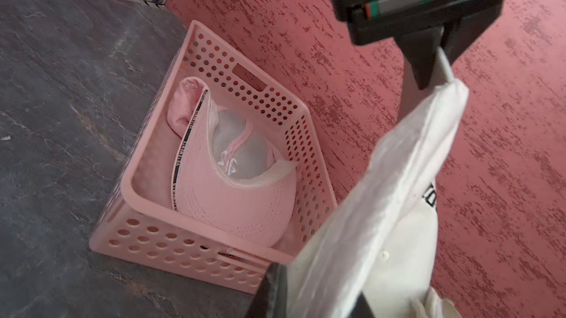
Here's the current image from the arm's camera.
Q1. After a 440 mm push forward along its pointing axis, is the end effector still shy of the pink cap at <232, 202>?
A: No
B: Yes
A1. A: No

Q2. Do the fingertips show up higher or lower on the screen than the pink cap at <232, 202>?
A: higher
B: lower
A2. B: lower

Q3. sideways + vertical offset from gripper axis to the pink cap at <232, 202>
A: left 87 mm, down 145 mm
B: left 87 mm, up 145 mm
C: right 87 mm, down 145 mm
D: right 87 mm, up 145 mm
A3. A: left 87 mm, down 145 mm

